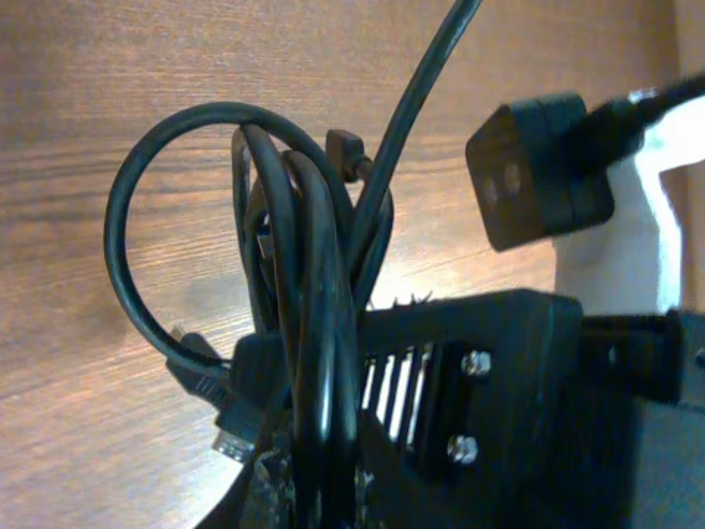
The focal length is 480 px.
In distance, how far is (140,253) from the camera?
0.24m

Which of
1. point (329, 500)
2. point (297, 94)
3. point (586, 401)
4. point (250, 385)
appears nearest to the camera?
point (329, 500)

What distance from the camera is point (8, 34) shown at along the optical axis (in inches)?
7.95

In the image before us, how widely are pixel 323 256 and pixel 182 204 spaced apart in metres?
0.19

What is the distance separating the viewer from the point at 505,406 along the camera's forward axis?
0.11m

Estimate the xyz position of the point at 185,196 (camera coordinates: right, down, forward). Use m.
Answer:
(-0.089, -0.036, 0.251)

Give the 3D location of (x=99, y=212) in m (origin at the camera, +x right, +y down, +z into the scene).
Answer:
(-0.122, -0.025, 0.225)

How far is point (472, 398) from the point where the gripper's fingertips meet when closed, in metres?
0.04

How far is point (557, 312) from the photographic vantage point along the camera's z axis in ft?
0.36

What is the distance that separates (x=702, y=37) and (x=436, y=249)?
2.046 feet

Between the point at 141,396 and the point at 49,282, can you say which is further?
the point at 141,396

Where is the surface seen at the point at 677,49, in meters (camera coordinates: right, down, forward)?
(0.474, -0.314, 0.706)

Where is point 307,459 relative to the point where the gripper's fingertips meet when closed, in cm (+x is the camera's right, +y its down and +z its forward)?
(-0.3, -0.2, -1.8)

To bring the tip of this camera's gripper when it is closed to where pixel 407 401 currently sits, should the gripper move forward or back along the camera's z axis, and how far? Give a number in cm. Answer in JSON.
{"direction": "forward", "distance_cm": 2.6}

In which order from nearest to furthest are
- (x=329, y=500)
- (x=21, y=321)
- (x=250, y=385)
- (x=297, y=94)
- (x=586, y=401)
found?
(x=329, y=500)
(x=586, y=401)
(x=250, y=385)
(x=21, y=321)
(x=297, y=94)

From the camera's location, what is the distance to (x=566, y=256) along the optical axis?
147 millimetres

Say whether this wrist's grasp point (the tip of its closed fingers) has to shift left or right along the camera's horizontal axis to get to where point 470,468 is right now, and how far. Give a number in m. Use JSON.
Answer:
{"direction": "right", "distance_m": 0.031}

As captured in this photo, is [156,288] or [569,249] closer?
[569,249]

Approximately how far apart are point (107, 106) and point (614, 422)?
24.2cm

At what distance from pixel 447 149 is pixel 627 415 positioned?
31.5cm

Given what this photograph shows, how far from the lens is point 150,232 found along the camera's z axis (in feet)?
0.79

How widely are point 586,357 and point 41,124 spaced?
23.4cm

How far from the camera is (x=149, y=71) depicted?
0.24 meters

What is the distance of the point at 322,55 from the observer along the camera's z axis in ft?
1.01

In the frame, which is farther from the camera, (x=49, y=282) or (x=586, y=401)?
(x=49, y=282)

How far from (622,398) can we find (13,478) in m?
0.24

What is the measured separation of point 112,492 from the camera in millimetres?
228
